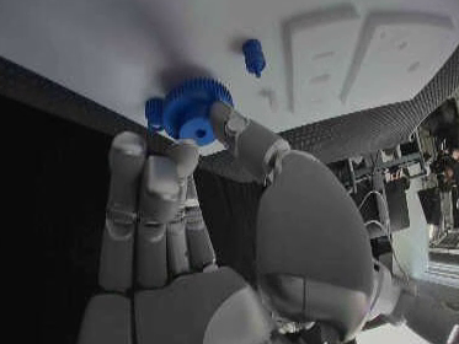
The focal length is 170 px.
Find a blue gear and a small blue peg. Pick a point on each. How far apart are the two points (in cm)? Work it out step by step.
Blue gear: pixel (198, 108), depth ≈ 11.8 cm
Small blue peg: pixel (252, 55), depth ≈ 9.6 cm
Difference across the image ≈ 4.3 cm
Depth difference = 11.8 - 9.6 = 2.2 cm
Distance = sqrt(difference across the image^2 + depth difference^2) = sqrt(4.3^2 + 2.2^2) = 4.8 cm
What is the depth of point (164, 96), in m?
0.141
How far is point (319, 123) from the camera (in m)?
0.231
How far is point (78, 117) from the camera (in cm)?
14.1
